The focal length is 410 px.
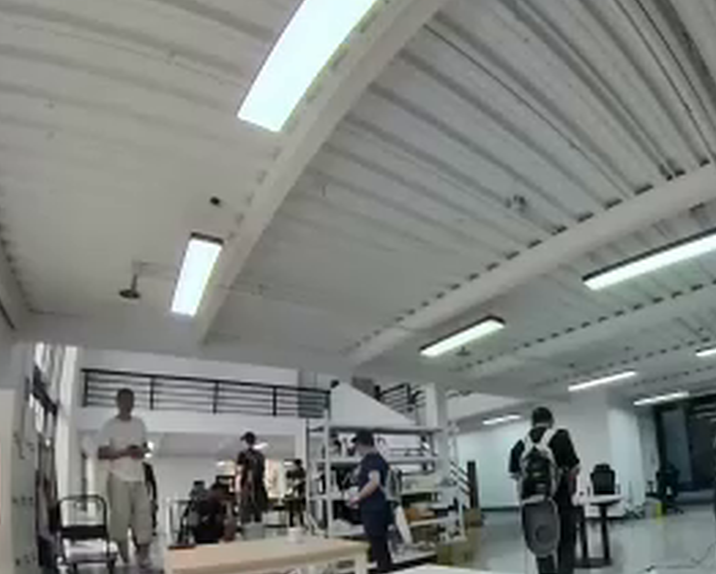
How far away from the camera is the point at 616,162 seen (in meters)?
2.296

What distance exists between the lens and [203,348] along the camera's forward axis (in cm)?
498.8

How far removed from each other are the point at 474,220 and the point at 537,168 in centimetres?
66.4

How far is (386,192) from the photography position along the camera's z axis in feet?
9.359

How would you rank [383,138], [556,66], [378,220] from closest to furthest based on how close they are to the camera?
[556,66], [383,138], [378,220]

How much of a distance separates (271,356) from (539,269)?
3.413 metres

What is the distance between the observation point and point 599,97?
193.0cm

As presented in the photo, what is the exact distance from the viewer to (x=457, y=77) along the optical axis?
6.640ft

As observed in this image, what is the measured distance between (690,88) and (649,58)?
0.323 m

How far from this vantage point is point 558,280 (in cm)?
369.9

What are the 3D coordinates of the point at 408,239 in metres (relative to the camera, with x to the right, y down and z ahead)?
(0.374, -0.370, 3.325)

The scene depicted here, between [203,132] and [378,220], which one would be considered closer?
[203,132]

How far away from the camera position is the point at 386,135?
2416 mm

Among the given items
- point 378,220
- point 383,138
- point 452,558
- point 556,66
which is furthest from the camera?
point 452,558

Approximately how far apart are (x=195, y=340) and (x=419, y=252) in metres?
2.859

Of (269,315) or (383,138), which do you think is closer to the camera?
(383,138)

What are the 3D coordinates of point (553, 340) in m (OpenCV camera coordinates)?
(2.483, 0.595, 4.988)

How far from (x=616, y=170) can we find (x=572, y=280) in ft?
5.076

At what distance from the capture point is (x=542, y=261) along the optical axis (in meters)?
3.108

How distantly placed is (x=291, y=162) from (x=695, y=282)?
12.468 feet

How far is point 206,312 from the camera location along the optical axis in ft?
13.453

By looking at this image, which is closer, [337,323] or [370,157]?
[370,157]

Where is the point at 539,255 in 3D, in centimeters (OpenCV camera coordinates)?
(137.6, -30.6, 312.8)
